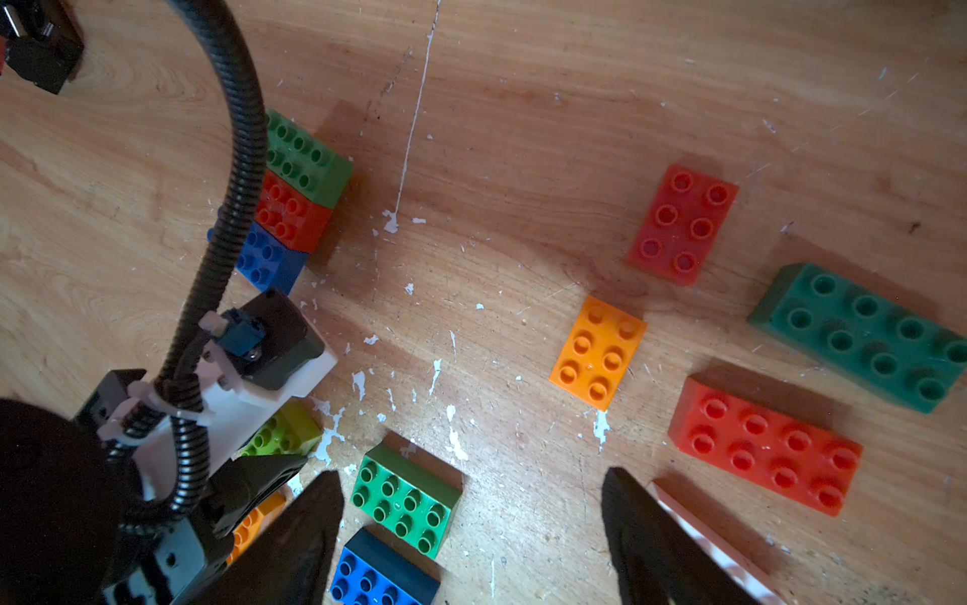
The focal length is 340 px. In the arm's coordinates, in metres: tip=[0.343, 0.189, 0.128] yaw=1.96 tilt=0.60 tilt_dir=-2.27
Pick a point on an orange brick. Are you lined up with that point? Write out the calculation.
Orange brick: at (599, 349)
Going straight down, the gripper lands at: (533, 399)
Gap right in the image: about 0.037 m
Gap up in the image: about 0.030 m
Image right, in the arm's axes = (cos(yaw), sin(yaw)) = (cos(1.96), sin(1.96)) = (-0.379, 0.925)
Image up, in the arm's axes = (-sin(yaw), cos(yaw)) = (-0.925, -0.379)
Move = gap right * image right + gap up * image up = 0.037 * (-0.379, 0.925) + 0.030 * (-0.925, -0.379) = (-0.042, 0.023) m
New position = tip + move = (0.343, 0.189) + (-0.042, 0.023) = (0.301, 0.212) m
Length of the move = sqrt((-0.042)^2 + 0.023^2) = 0.048 m
Lined up (within 0.02 m)? 0.048 >= 0.02, so no
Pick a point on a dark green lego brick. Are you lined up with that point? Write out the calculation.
Dark green lego brick: at (310, 167)
Going straight down, the gripper lands at: (533, 399)
Gap right in the image: about -0.132 m
Gap up in the image: about 0.132 m
Image right, in the arm's axes = (cos(yaw), sin(yaw)) = (cos(1.96), sin(1.96)) = (-0.379, 0.925)
Image up, in the arm's axes = (-sin(yaw), cos(yaw)) = (-0.925, -0.379)
Move = gap right * image right + gap up * image up = -0.132 * (-0.379, 0.925) + 0.132 * (-0.925, -0.379) = (-0.072, -0.172) m
New position = tip + move = (0.343, 0.189) + (-0.072, -0.172) = (0.271, 0.017) m
Length of the move = sqrt((-0.072)^2 + (-0.172)^2) = 0.186 m
Lined up (within 0.02 m)? 0.186 >= 0.02, so no
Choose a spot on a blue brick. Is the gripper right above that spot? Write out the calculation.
Blue brick: at (270, 263)
Going straight down, the gripper lands at: (533, 399)
Gap right in the image: about -0.161 m
Gap up in the image: about 0.076 m
Image right, in the arm's axes = (cos(yaw), sin(yaw)) = (cos(1.96), sin(1.96)) = (-0.379, 0.925)
Image up, in the arm's axes = (-sin(yaw), cos(yaw)) = (-0.925, -0.379)
Move = gap right * image right + gap up * image up = -0.161 * (-0.379, 0.925) + 0.076 * (-0.925, -0.379) = (-0.009, -0.178) m
New position = tip + move = (0.343, 0.189) + (-0.009, -0.178) = (0.334, 0.011) m
Length of the move = sqrt((-0.009)^2 + (-0.178)^2) = 0.178 m
Lined up (within 0.02 m)? 0.178 >= 0.02, so no
